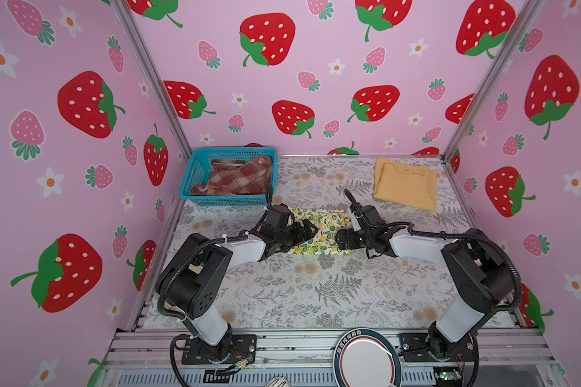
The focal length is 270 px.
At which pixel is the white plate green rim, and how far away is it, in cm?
(363, 356), 74.0 cm
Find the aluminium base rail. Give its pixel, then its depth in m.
(513, 359), 0.740 m
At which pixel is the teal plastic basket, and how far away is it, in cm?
(199, 165), 113.4 cm
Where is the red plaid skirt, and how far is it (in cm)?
(249, 176), 110.7 cm
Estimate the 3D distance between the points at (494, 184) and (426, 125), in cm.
35.3
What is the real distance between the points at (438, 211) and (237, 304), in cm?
81.4
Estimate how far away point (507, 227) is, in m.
0.901
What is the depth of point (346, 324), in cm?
79.9
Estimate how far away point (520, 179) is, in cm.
85.4
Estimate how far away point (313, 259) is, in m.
0.930
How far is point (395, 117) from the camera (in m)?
1.119
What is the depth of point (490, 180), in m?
0.980
